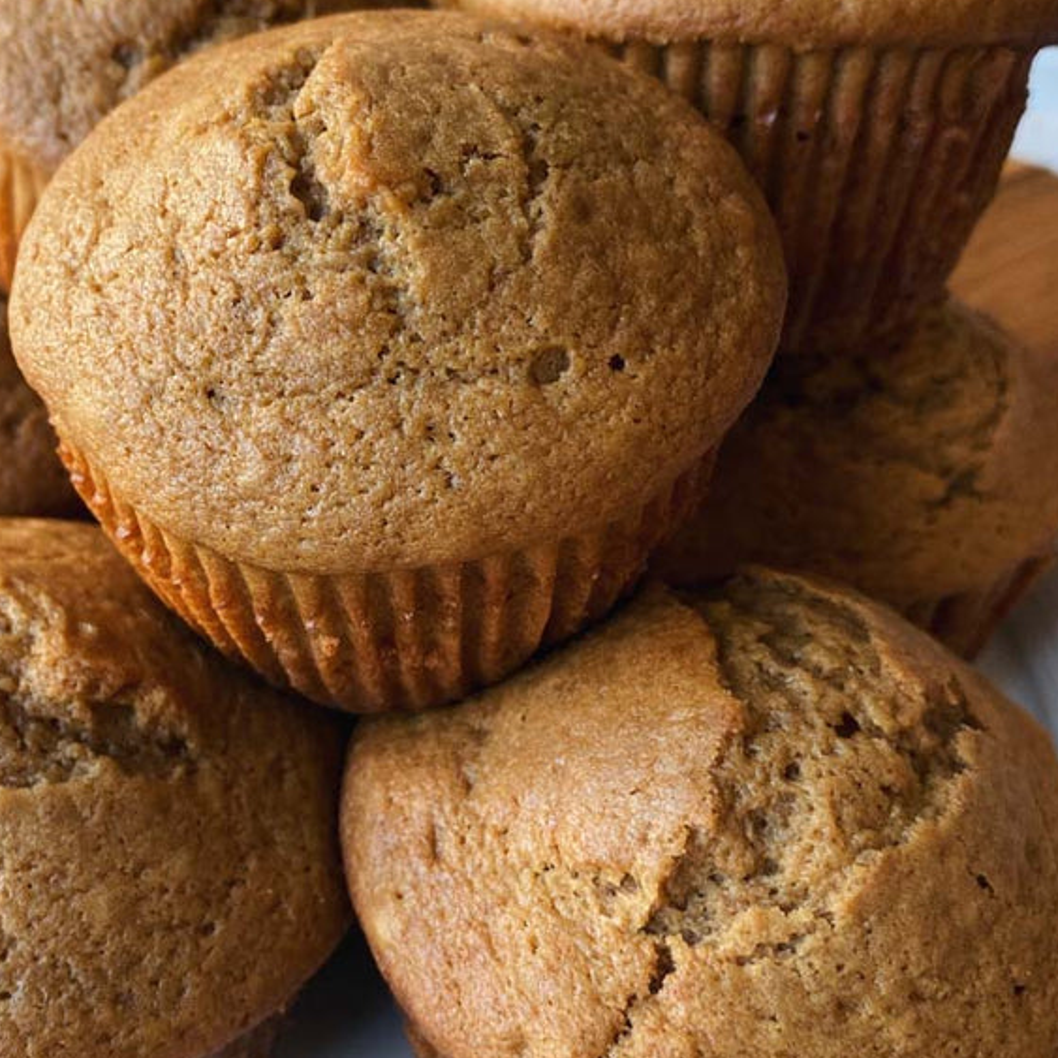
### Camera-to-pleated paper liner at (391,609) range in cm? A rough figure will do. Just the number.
26

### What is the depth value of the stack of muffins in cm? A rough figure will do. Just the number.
25

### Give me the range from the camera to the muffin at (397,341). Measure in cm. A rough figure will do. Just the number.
25

